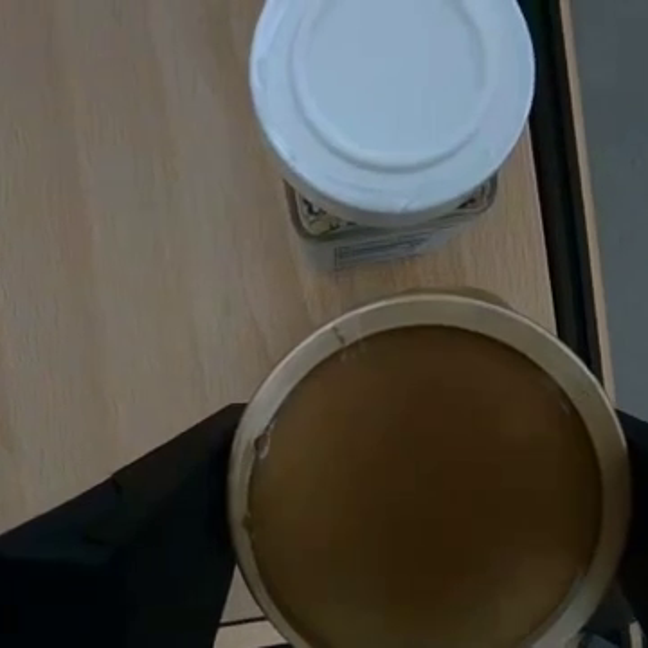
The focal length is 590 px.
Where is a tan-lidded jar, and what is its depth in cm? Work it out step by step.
Location: (431, 477)
Edge pixels: (229, 470), (629, 470)
Size in pixels = 629 - 229 = 400 px
True size ≈ 5.9 cm
Depth = focal length * true size / size in pixels = 590 * 5.9 / 400 = 8.7 cm
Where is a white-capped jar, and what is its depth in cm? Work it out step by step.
Location: (393, 99)
Edge pixels: (261, 132), (522, 132)
Size in pixels = 522 - 261 = 261 px
True size ≈ 4.0 cm
Depth = focal length * true size / size in pixels = 590 * 4.0 / 261 = 9.0 cm
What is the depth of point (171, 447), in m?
0.085
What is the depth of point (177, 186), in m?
0.194
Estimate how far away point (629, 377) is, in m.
1.137
